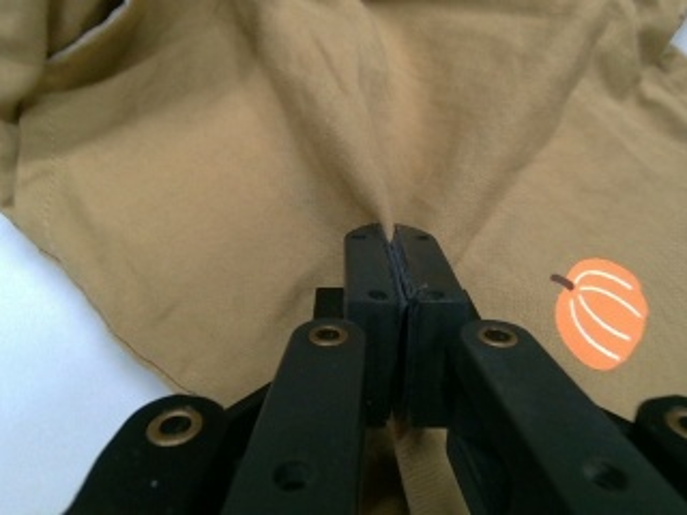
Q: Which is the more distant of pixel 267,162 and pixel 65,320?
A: Pixel 267,162 is deeper.
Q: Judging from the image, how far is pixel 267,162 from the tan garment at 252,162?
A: They're about 0.2 inches apart.
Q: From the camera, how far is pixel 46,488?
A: About 4.5 inches from the camera.
